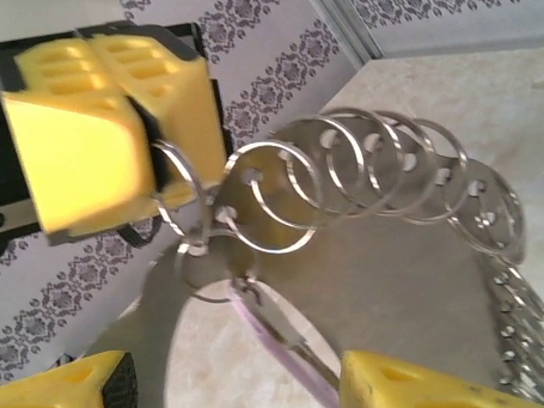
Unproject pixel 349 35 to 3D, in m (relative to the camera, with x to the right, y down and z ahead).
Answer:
(0.133, -0.290, 0.815)

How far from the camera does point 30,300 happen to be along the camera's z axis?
71.0 cm

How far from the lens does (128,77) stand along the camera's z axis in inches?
4.41

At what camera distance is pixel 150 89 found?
0.10 meters

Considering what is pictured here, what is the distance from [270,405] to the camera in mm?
412

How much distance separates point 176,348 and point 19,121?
508 mm

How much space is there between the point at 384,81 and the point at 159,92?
2.161ft

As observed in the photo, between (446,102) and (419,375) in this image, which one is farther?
(446,102)

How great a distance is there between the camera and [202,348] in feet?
1.74

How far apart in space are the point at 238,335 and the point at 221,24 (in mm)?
489

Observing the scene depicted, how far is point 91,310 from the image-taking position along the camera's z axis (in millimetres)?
753

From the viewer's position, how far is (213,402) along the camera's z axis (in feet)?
1.50

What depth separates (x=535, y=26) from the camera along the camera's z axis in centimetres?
56.3

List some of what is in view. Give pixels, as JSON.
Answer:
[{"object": "keyring", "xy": [390, 180]}, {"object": "lilac key", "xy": [264, 341]}]

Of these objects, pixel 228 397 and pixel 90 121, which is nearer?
pixel 90 121

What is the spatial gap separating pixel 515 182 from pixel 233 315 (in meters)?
0.32

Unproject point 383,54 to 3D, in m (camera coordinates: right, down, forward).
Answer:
(0.192, -0.260, 0.830)

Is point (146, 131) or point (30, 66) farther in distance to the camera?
point (30, 66)
